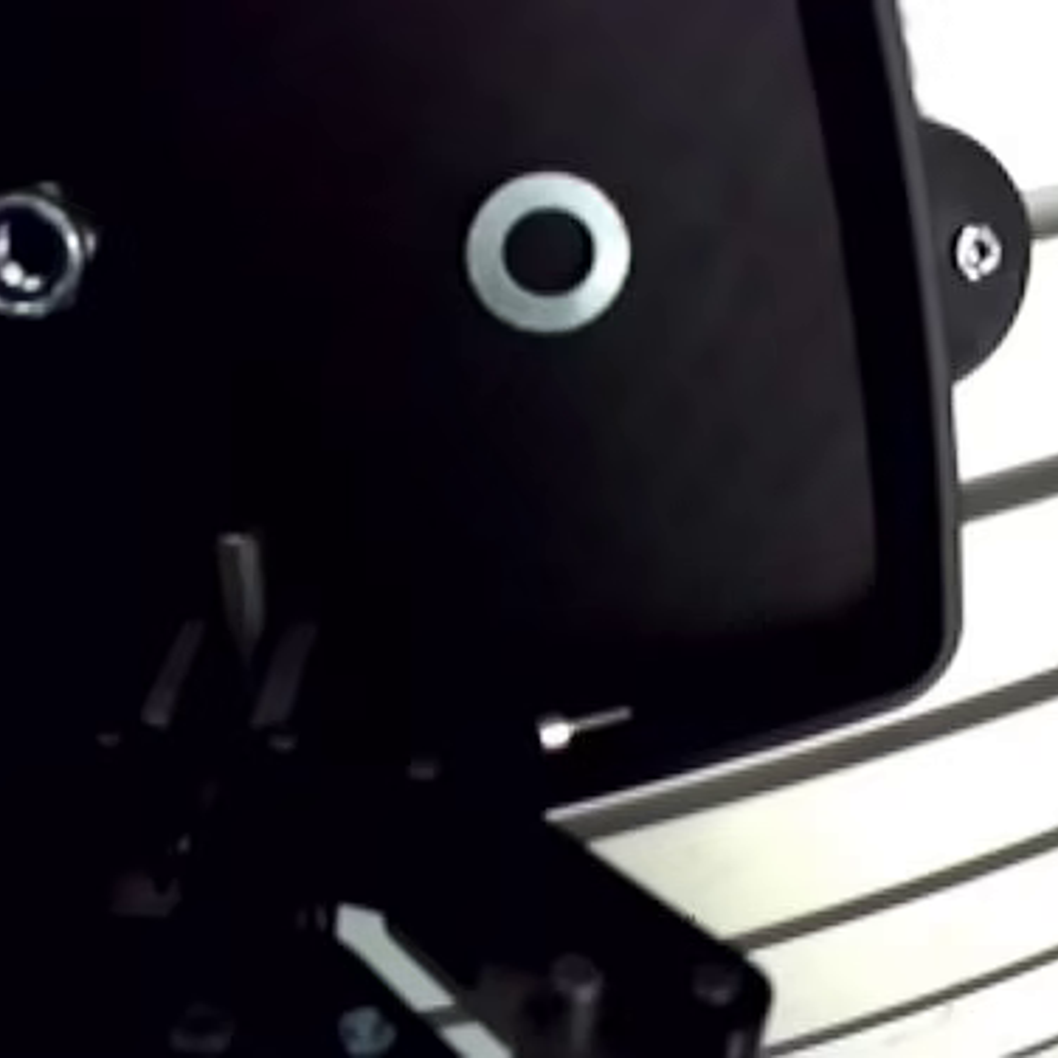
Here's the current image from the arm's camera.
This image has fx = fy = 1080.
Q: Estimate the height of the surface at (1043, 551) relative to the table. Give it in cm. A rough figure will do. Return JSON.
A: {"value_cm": 0}
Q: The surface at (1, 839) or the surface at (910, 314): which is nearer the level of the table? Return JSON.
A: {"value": "surface at (910, 314)"}
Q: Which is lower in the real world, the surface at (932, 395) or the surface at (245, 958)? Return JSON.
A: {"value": "surface at (932, 395)"}
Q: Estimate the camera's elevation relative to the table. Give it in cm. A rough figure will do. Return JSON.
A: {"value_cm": 16}
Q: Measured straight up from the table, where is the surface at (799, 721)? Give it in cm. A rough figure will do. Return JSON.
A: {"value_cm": 2}
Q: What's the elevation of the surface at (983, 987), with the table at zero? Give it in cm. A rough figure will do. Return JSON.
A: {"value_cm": 0}
